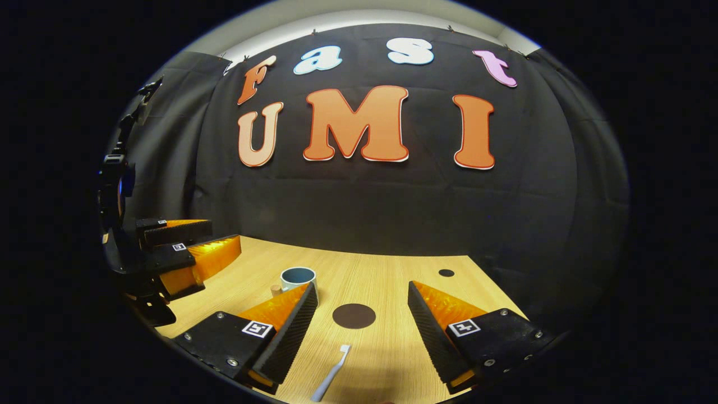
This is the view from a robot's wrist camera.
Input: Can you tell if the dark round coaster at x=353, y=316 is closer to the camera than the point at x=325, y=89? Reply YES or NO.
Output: YES
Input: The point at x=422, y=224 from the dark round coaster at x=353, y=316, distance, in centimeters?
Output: Looks like 40.4cm.
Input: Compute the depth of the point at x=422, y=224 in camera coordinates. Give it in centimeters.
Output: About 58.0cm.
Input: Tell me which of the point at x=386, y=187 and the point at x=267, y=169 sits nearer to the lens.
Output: Looks like the point at x=386, y=187.
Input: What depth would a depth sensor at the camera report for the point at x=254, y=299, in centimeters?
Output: 30.7cm, roughly.
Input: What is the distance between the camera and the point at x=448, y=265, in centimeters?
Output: Roughly 51.4cm.
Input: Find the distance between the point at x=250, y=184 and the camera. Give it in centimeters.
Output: Depth: 71.5cm.
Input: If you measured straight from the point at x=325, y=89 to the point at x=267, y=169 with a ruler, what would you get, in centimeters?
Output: 43.5cm or so.
